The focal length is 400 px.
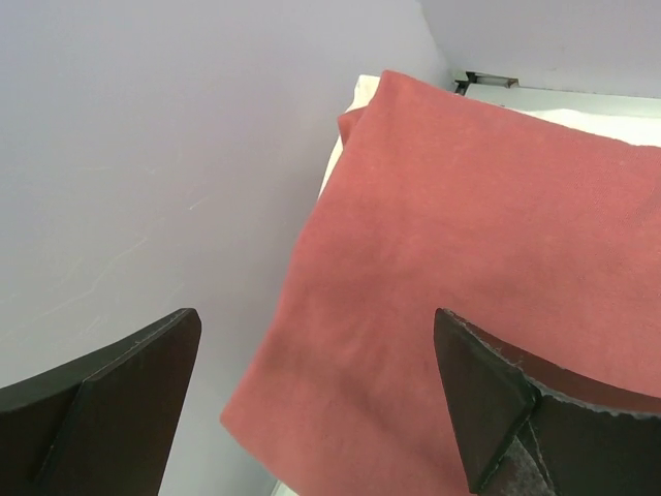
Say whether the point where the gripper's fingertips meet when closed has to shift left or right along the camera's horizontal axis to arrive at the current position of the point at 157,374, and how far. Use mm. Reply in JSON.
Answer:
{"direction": "left", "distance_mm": 42}

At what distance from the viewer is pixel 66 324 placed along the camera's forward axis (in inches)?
7.36

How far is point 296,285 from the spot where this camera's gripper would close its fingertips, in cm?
6.5

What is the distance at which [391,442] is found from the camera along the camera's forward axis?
0.585 feet

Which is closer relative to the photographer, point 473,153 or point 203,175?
point 473,153

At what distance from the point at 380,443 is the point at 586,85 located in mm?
289

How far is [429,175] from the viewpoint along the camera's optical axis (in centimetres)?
19.9

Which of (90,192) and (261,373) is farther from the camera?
(261,373)

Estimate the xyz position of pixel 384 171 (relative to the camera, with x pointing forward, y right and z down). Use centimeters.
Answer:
(20.8, 2.4, -4.1)

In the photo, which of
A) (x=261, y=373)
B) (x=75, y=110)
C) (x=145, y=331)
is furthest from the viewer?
(x=261, y=373)

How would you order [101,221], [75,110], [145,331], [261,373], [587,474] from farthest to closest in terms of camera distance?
[261,373]
[101,221]
[75,110]
[145,331]
[587,474]

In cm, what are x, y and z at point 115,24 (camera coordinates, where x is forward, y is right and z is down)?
(16.5, -9.2, -9.4)

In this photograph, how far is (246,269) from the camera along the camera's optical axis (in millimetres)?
258

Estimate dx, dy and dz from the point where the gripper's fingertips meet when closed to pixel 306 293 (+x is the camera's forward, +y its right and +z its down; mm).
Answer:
(62, -8, -2)

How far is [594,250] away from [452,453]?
4.00 inches

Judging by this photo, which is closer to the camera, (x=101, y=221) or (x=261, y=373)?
(x=101, y=221)

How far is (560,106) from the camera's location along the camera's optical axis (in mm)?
286

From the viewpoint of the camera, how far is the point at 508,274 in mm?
174

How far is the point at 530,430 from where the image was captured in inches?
3.00

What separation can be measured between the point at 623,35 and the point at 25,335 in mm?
363

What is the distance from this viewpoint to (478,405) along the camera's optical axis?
102 mm

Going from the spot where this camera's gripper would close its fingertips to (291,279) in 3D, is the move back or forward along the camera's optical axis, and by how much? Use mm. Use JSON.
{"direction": "forward", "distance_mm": 64}

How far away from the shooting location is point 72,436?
0.076 metres

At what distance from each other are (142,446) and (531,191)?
0.571 feet

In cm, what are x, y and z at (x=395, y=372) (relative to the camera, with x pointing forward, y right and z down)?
(18.5, 2.7, 5.6)

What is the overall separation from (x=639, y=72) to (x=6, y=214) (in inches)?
14.13

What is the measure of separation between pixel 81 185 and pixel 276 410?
14.2cm
